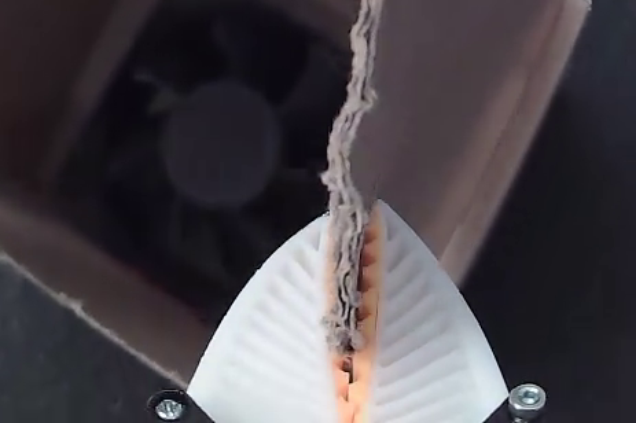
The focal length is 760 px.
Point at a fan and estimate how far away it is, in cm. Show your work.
Pixel: (227, 96)
Edge pixels: (151, 257), (292, 23)
Span in pixels = √((292 − 151)² + (257 − 23)²) = 273 px
Real span ≈ 9.1 cm
Depth = focal length × real span / span in pixels = 760 × 9.1 / 273 = 25.3 cm
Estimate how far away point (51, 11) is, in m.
0.25
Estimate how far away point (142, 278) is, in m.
0.24
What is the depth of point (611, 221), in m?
0.24
